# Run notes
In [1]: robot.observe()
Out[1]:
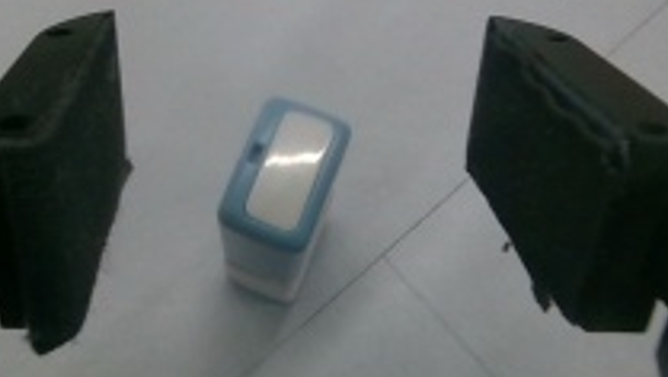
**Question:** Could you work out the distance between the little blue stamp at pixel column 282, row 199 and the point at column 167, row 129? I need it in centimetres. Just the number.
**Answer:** 7

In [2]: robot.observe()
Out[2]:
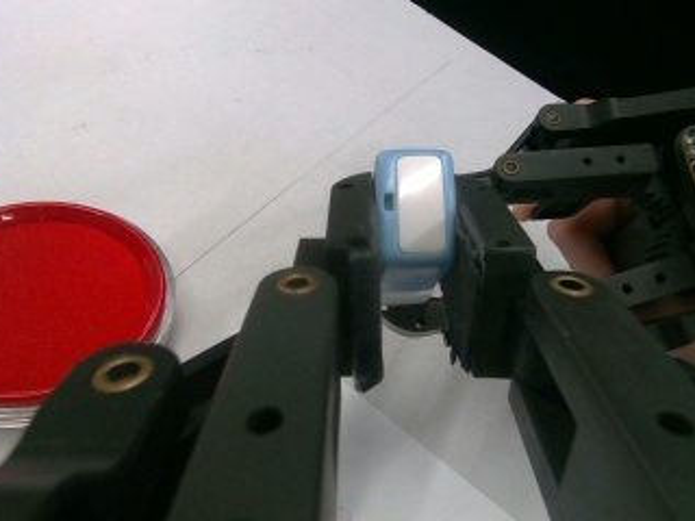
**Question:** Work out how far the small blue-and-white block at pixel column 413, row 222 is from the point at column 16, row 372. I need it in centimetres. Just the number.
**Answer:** 13

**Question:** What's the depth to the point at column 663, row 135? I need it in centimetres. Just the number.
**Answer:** 14

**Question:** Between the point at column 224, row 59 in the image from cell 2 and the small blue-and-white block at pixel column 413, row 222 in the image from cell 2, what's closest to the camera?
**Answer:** small blue-and-white block at pixel column 413, row 222 in the image from cell 2

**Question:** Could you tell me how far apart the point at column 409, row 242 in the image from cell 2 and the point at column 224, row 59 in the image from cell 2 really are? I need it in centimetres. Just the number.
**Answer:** 24

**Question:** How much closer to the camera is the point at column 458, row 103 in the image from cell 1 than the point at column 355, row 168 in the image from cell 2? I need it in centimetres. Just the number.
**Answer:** 10

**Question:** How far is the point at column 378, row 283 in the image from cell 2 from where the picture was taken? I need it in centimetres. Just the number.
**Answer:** 9

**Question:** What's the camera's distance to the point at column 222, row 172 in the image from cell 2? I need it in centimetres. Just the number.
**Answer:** 23

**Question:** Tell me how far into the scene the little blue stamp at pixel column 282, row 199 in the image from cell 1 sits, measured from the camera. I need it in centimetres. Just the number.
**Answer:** 10

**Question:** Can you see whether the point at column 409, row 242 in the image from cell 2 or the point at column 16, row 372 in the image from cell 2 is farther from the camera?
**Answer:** point at column 16, row 372 in the image from cell 2

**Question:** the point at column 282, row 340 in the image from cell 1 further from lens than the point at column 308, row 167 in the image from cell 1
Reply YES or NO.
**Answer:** YES

